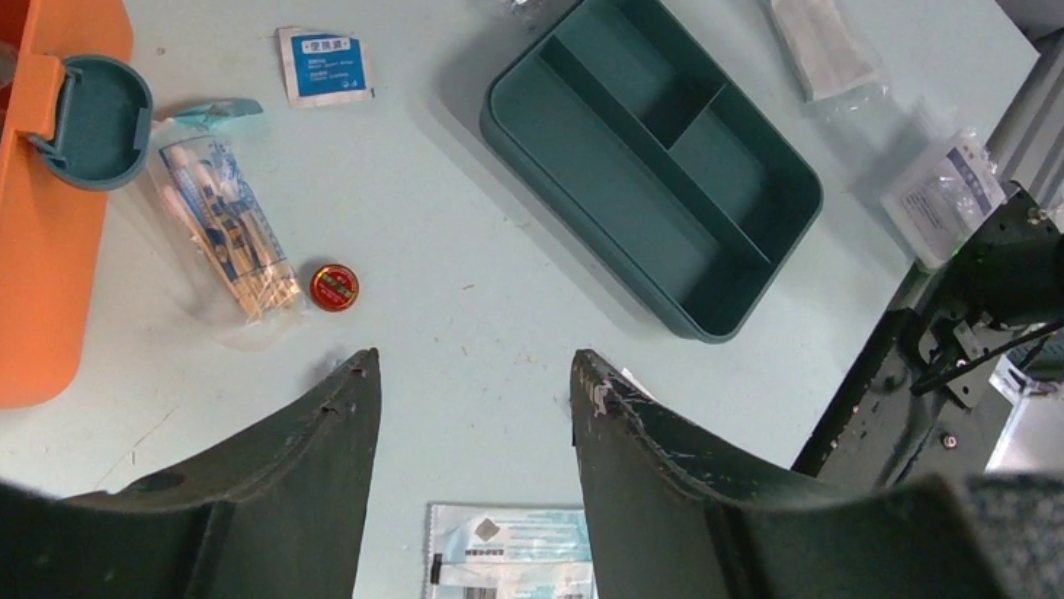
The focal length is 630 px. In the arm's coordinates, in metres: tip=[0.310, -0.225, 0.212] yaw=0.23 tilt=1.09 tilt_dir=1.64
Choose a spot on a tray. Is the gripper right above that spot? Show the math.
Tray: pixel (630, 189)
Spot straight below the gripper: (370, 390)
Gap right in the picture ≈ 0.165 m
Gap up in the picture ≈ 0.131 m
Picture right, in the arm's axes = (cos(yaw), sin(yaw)) = (cos(0.23), sin(0.23)) = (0.974, 0.228)
Picture up, in the arm's axes = (-sin(yaw), cos(yaw)) = (-0.228, 0.974)
Move = gap right × picture right + gap up × picture up = 0.165 × (0.974, 0.228) + 0.131 × (-0.228, 0.974) = (0.131, 0.165) m
New position = tip + move = (0.310, -0.225) + (0.131, 0.165) = (0.441, -0.060) m
Length of the move = √(0.131² + 0.165²) = 0.211 m
Lined up (within 0.02 m)? 0.211 ≥ 0.02, so no
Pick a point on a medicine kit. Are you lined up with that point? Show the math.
Medicine kit: pixel (39, 300)
Spot straight below the gripper: (370, 390)
Gap right in the picture ≈ -0.135 m
Gap up in the picture ≈ 0.030 m
Picture right, in the arm's axes = (cos(yaw), sin(yaw)) = (cos(0.23), sin(0.23)) = (0.974, 0.228)
Picture up, in the arm's axes = (-sin(yaw), cos(yaw)) = (-0.228, 0.974)
Move = gap right × picture right + gap up × picture up = -0.135 × (0.974, 0.228) + 0.030 × (-0.228, 0.974) = (-0.138, -0.002) m
New position = tip + move = (0.310, -0.225) + (-0.138, -0.002) = (0.172, -0.227) m
Length of the move = √((-0.138)² + (-0.002)²) = 0.138 m
Lined up (within 0.02 m)? 0.138 ≥ 0.02, so no
